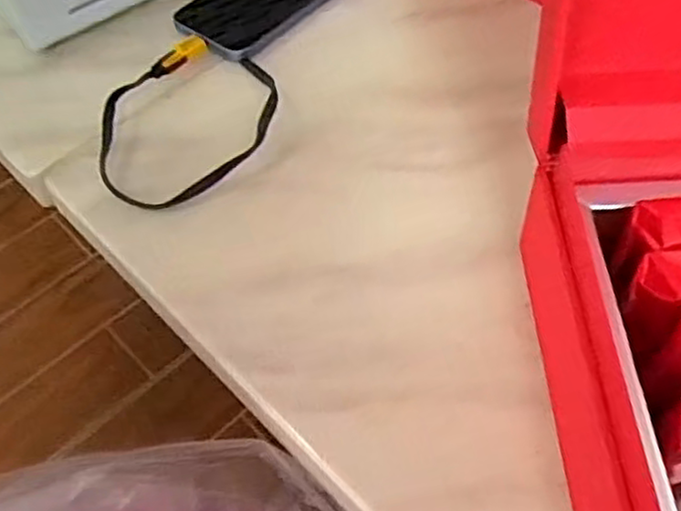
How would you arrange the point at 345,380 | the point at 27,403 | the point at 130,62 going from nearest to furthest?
the point at 345,380 < the point at 130,62 < the point at 27,403

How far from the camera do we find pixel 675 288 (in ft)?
0.935

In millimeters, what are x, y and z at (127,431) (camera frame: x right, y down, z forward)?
(-298, 246, 989)

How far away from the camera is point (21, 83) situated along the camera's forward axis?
0.485 m

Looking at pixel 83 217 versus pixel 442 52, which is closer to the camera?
pixel 83 217

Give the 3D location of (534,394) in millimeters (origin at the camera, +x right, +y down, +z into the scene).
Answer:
(89, 64, 326)

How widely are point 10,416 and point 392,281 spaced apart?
1.051 metres

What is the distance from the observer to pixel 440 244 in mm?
378

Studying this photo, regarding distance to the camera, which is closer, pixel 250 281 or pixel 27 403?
pixel 250 281

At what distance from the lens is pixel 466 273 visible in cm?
36.6

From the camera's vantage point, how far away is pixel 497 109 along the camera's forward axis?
0.420 meters

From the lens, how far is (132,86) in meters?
0.458

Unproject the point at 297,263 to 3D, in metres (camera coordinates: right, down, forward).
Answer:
(-0.023, 0.004, 0.383)

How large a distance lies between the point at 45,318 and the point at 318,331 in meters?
1.076

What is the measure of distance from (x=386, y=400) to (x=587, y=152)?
0.145 metres

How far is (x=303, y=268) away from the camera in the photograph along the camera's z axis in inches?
14.99

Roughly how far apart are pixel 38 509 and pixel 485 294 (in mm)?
232

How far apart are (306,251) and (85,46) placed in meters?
0.260

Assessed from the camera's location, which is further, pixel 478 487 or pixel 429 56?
pixel 429 56

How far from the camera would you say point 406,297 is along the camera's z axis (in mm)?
364

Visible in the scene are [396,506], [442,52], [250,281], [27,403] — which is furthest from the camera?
[27,403]

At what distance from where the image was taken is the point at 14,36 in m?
0.509

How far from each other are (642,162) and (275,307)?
18.9 cm
